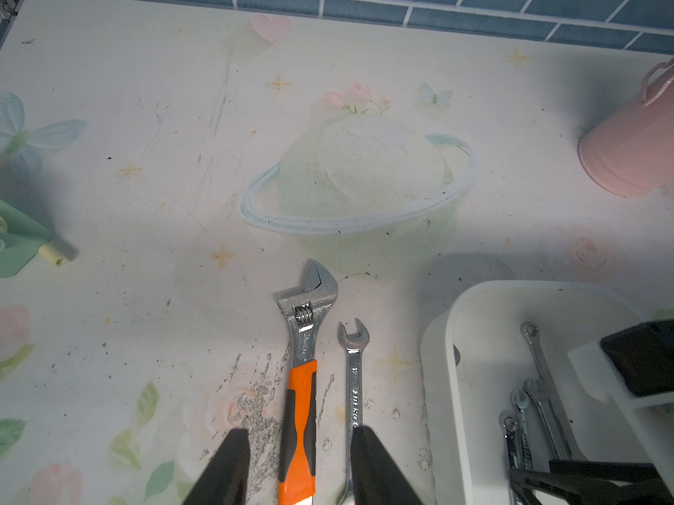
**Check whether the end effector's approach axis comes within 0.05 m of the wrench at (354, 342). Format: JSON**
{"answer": false}

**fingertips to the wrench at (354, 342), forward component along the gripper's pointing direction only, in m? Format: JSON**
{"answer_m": 0.136}

